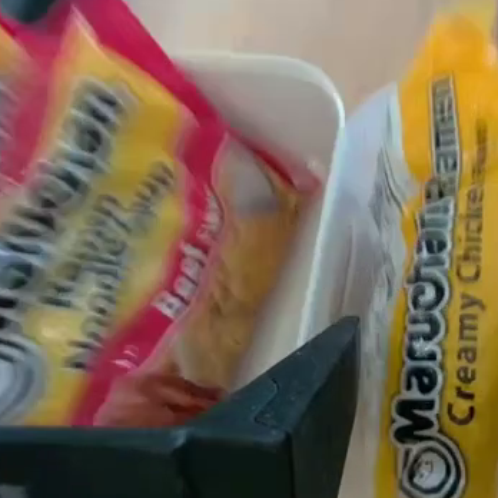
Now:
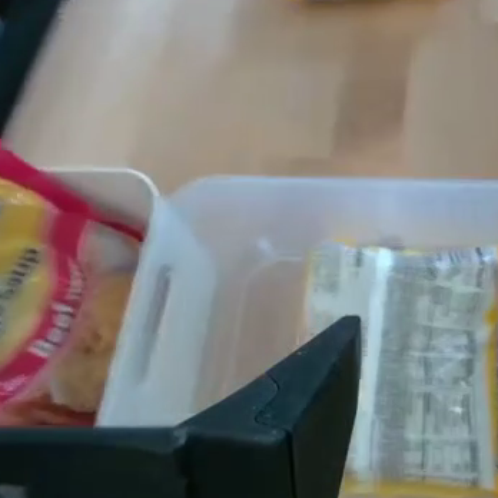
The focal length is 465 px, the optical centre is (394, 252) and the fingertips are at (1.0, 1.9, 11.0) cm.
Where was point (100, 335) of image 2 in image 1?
[231, 291]
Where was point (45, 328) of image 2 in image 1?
[173, 277]
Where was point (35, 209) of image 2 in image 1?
[167, 110]
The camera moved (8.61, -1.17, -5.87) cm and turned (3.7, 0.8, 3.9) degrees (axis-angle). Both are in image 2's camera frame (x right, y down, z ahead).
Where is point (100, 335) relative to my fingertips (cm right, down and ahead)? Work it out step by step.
In image 1: (231, 291)
Lens distortion: small
Without the rotation = (231, 291) rotated by (-3.7, -0.8, -3.9) degrees = (226, 333)
Disparity in x = 226 - 100 = 126 px
Pixels from centre = 226 - 394 = -168 px
Depth = (focal length · move right - pixels from centre · move ahead) / disparity = (465 · 8.61 - (-168) · (-5.87)) / 126 = (4003.65 - 986.16) / 126 = 3017.49 / 126 = 23.9 cm
Right of the camera ≈ -15.3 cm
Down from the camera ≈ 4.3 cm
From the fingertips = (right, down, depth) - fingertips = (-15.3, 4.3, 23.9) - (1.0, 1.9, 11.0) = (-16.3, 2.4, 12.9) cm
Is that point where the fingertips would close? no
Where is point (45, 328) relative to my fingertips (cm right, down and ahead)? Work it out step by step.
In image 1: (173, 277)
Lens distortion: small
Without the rotation = (173, 277) rotated by (-3.7, -0.8, -3.9) degrees = (167, 323)
Disparity in x = 167 - 45 = 122 px
Pixels from centre = 167 - 394 = -227 px
Depth = (focal length · move right - pixels from centre · move ahead) / disparity = (465 · 8.61 - (-227) · (-5.87)) / 122 = (4003.65 - 1332.49) / 122 = 2671.16 / 122 = 21.9 cm
Right of the camera ≈ -16.7 cm
Down from the camera ≈ 3.6 cm
From the fingertips = (right, down, depth) - fingertips = (-16.7, 3.6, 21.9) - (1.0, 1.9, 11.0) = (-17.7, 1.7, 10.9) cm
Is that point where the fingertips would close? no
